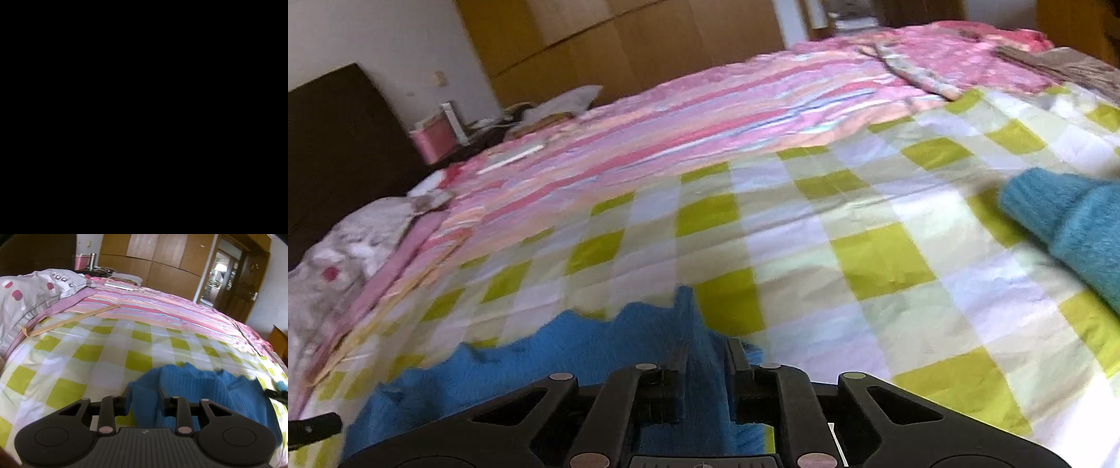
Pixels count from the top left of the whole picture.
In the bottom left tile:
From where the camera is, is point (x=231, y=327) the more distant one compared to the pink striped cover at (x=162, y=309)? Yep.
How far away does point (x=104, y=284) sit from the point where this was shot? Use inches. Roughly 31.9 inches.
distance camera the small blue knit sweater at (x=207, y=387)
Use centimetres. Roughly 19.2 centimetres.
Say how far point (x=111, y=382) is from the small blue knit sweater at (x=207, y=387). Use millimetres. Roughly 157 millimetres.
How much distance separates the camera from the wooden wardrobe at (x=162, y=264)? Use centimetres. Roughly 169.8 centimetres.
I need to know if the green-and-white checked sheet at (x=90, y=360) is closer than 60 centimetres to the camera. Yep.
